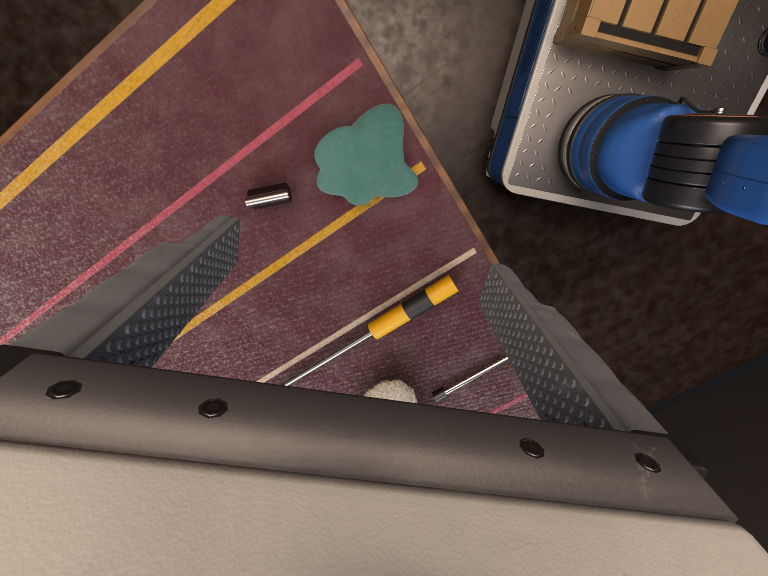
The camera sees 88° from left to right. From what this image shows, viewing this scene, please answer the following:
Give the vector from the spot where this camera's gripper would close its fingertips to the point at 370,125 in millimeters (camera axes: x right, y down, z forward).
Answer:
(-7, -183, 273)

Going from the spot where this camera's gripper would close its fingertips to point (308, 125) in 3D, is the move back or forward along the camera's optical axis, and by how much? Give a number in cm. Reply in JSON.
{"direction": "forward", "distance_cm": 28.1}

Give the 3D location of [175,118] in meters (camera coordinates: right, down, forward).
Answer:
(-0.251, -0.204, 0.480)

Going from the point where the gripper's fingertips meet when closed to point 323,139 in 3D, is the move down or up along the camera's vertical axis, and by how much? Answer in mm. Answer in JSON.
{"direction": "up", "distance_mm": 165}

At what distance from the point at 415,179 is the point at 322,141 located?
0.12m

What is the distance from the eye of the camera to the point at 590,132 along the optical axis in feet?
2.61

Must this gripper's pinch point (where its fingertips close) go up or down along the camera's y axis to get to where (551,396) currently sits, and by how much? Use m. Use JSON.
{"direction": "down", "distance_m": 0.050}

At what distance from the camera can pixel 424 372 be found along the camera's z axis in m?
0.65

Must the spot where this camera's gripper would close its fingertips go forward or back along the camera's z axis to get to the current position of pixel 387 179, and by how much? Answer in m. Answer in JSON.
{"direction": "forward", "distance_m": 0.296}

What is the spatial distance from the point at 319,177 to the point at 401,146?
4.31 inches

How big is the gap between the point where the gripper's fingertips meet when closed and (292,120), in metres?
0.35

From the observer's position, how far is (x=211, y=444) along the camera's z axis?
0.06 m

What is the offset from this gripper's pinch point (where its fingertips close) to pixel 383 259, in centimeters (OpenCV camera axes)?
(0.9, -2.7, 35.7)

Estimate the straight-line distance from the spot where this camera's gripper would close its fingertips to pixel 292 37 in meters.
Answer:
0.37

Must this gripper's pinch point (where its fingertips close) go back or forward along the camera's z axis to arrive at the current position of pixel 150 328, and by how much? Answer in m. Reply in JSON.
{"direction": "back", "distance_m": 0.089}

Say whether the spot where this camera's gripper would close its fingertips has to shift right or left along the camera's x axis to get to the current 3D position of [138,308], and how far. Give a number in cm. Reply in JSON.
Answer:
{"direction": "left", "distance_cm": 5.9}

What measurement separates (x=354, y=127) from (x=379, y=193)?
8.5 cm

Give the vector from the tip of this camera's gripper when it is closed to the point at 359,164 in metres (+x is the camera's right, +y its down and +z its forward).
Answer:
(-0.021, -0.140, 0.285)

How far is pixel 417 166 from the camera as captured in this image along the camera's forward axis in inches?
20.15

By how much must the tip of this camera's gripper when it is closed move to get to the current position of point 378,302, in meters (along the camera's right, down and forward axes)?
(0.001, 0.035, 0.386)
